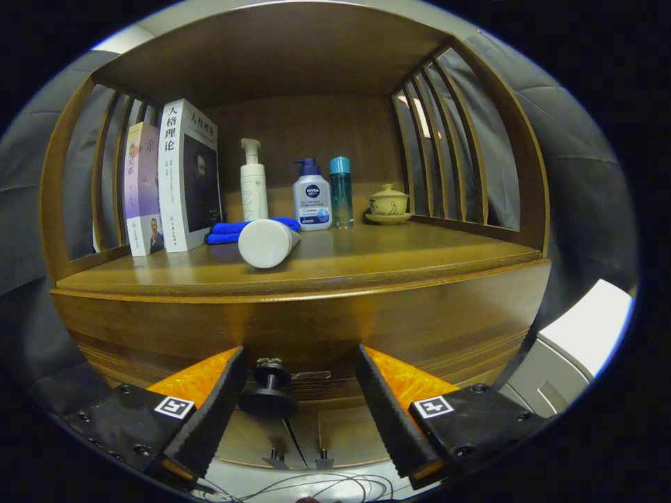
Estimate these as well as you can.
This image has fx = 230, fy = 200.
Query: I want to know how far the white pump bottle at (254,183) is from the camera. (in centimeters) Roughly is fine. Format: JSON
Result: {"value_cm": 35}
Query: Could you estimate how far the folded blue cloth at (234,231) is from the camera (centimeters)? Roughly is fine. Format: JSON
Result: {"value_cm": 30}
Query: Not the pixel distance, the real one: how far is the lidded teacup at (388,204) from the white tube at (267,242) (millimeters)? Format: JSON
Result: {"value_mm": 295}
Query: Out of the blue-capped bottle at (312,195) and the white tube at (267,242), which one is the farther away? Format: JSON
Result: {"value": "blue-capped bottle"}
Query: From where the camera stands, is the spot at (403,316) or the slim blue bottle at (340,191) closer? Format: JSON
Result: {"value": "spot at (403,316)"}
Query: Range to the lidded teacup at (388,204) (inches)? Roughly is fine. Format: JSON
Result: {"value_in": 16}
